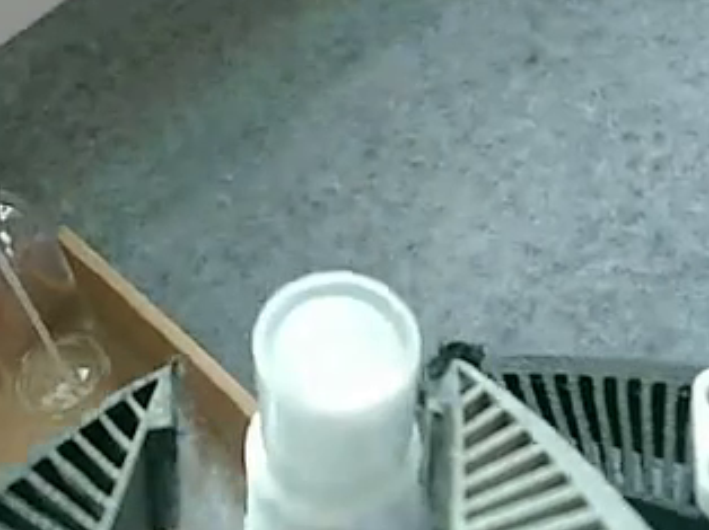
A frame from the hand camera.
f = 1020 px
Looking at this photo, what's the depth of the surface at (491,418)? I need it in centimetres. 12.0
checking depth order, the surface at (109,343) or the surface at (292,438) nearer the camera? surface at (292,438)
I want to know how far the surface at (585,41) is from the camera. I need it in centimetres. 46.9
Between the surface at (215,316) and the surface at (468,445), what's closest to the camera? surface at (468,445)
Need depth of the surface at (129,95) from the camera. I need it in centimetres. 47.5
